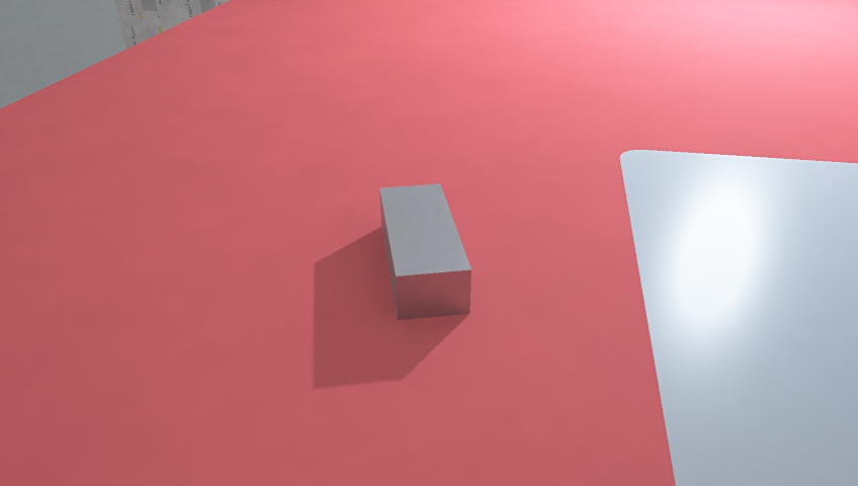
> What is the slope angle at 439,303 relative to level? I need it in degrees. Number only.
90
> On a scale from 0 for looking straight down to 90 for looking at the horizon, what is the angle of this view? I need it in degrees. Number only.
59
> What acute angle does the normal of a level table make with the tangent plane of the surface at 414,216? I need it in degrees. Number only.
90
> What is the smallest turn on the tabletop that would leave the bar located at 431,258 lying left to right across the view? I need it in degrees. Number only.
82
